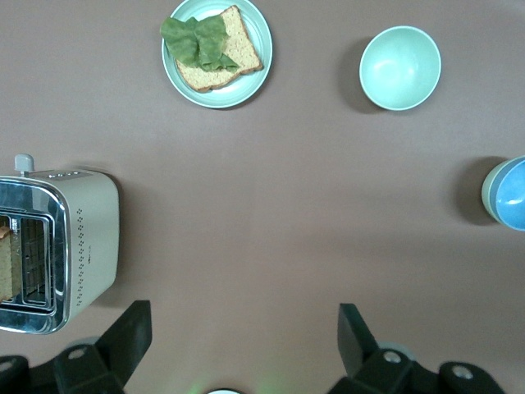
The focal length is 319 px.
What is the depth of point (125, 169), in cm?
63.1
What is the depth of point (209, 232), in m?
0.647
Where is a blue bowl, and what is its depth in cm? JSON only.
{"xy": [512, 193], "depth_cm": 57.1}
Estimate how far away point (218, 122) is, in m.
0.608
